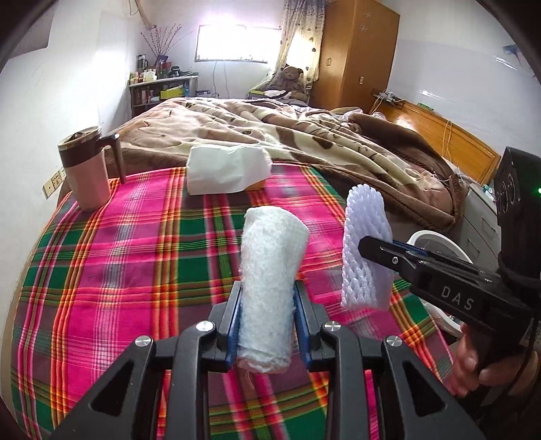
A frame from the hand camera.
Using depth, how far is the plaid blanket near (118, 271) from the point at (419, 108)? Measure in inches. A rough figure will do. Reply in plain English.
The 3D distance between the plaid blanket near (118, 271) and the point at (419, 108) comes to 81 inches.

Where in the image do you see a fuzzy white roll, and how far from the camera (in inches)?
(271, 271), 4 inches

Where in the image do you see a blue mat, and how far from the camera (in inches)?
I don't see any blue mat in this image.

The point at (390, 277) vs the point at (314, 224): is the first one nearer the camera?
Yes.

